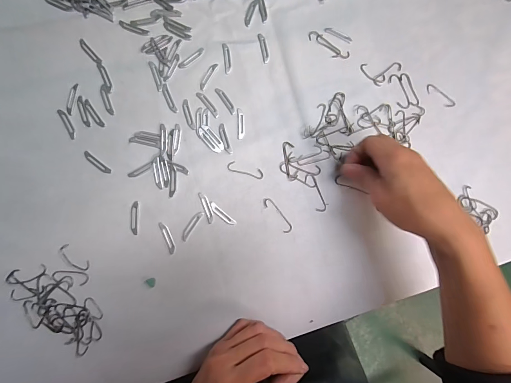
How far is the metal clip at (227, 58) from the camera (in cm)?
32.4
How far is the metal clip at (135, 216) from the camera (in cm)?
29.6
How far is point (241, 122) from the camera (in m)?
0.318
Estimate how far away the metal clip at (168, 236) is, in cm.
29.8
